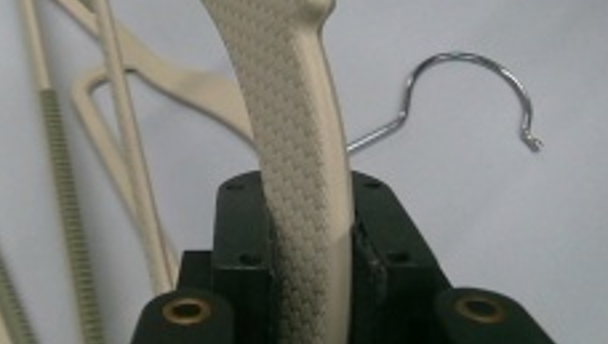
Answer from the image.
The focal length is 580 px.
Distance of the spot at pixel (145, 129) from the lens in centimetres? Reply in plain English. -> Approximately 20.8 cm.
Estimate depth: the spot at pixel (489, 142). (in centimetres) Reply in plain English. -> The spot at pixel (489, 142) sits about 22.0 cm away.
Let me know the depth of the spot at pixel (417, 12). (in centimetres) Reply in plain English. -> 24.5 cm or so.
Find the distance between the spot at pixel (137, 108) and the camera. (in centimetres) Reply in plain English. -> Somewhere near 21.2 cm.
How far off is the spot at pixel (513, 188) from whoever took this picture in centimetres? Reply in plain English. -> Roughly 21.3 cm from the viewpoint.
